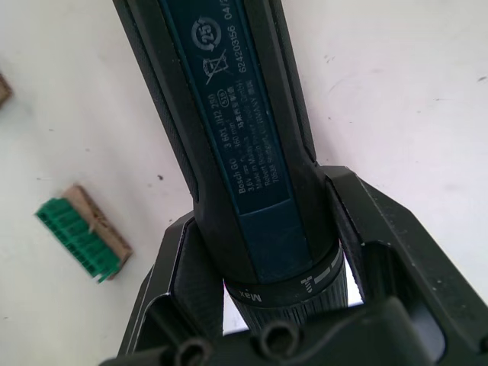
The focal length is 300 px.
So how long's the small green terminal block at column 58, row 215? Roughly 4.4 cm.
